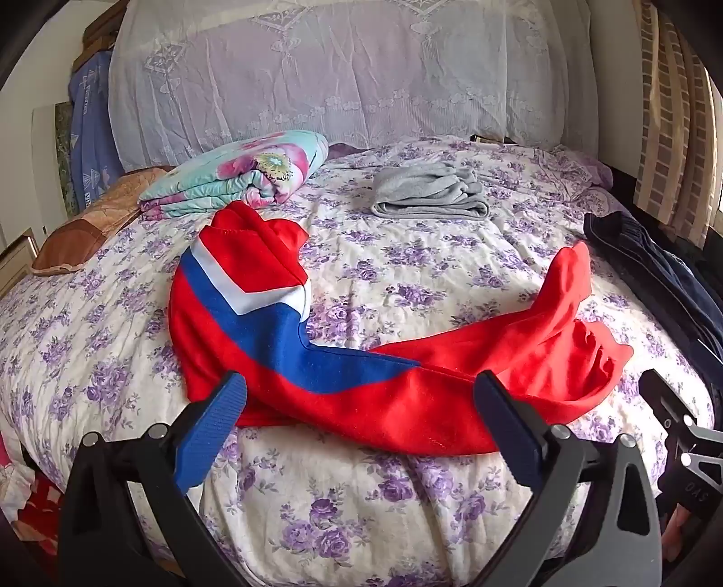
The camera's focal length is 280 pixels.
(1) what is distance of pixel (x=495, y=125) to the camera
Give it in m.
Solution: Somewhere near 0.68 m.
(2) Quick one: depth of the bed located at (x=316, y=497) in m?
Solution: Approximately 0.14 m.
(3) Judging by depth only, is pixel (x=142, y=224) nearer to the viewer than pixel (x=213, y=333)? (yes/no)
Solution: No
(4) Is pixel (x=230, y=249) nearer to the point the photo was taken from than pixel (x=228, y=138)? (yes/no)
Solution: Yes
(5) Estimate, in the real 3D scene, the distance from pixel (x=228, y=138) to the bed located at (x=316, y=497). Give it in m.
Solution: Around 1.05 m.
(6) is pixel (x=431, y=360) further away than 0.1 m from cam
(yes/no)
Solution: Yes
